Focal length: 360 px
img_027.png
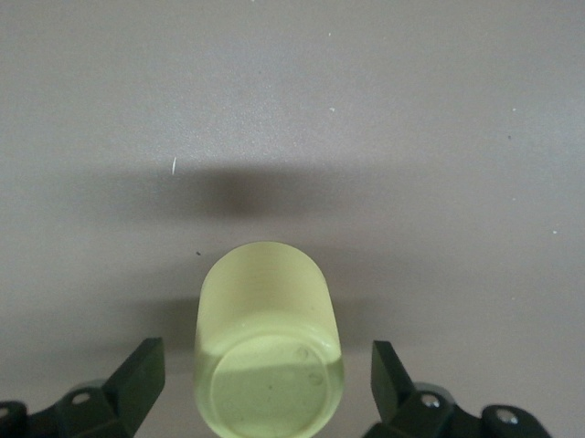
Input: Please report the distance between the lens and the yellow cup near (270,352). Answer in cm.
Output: 12.4 cm from the camera.
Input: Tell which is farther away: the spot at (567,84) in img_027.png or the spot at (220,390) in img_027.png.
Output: It would be the spot at (567,84) in img_027.png.
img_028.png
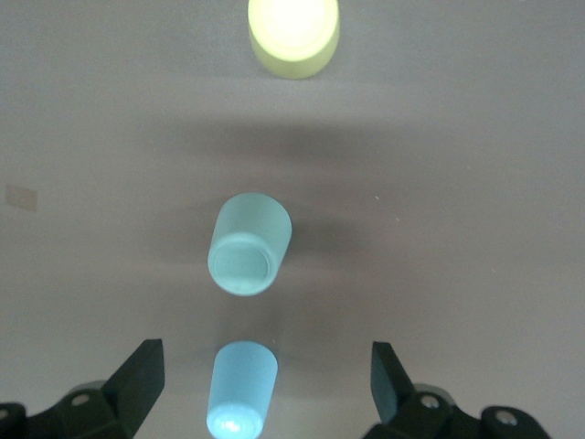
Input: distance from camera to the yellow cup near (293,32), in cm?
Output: Estimated at 22.3 cm.
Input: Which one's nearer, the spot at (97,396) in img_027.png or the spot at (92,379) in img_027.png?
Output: That would be the spot at (97,396) in img_027.png.
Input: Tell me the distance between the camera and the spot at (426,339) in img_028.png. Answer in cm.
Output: Depth: 40.8 cm.
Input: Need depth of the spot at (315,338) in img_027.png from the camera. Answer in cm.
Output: Estimated at 12.5 cm.
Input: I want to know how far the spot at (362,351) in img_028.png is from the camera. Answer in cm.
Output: Roughly 41.4 cm.
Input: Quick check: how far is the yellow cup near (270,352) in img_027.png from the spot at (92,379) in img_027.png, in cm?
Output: Roughly 14.5 cm in a straight line.
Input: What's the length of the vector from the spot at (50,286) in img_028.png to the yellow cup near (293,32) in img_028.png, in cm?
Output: Somewhere around 36.8 cm.
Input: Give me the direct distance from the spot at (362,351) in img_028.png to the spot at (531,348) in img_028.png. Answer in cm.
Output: Roughly 19.8 cm in a straight line.
